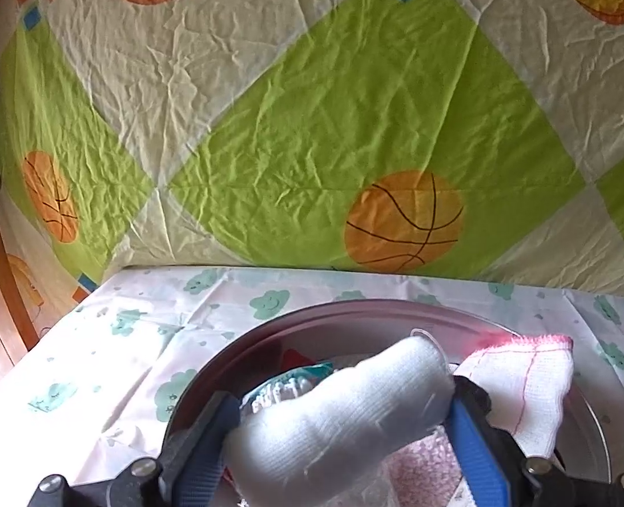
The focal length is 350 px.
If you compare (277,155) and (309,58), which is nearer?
(309,58)

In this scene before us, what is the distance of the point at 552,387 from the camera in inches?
6.29

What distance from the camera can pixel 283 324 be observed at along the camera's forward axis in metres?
0.27

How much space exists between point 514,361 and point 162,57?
48.6 centimetres

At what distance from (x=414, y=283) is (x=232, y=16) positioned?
16.16 inches

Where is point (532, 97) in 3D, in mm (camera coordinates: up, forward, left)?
(192, 316, -246)

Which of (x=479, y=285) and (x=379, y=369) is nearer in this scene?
(x=379, y=369)

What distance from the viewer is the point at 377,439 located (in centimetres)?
9.1

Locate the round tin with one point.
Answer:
[594, 429]

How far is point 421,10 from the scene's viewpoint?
30.2 centimetres

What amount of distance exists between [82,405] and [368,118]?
416mm

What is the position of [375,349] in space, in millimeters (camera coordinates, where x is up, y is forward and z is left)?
(-87, 307, -58)

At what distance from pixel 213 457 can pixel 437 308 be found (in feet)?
0.78

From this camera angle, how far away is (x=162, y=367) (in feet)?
1.02

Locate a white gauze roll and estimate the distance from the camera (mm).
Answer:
[345,429], 91 mm

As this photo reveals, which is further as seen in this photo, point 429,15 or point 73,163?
point 73,163

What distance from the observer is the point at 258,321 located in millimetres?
388

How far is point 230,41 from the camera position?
0.35 m

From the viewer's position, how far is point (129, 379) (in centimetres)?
29.4
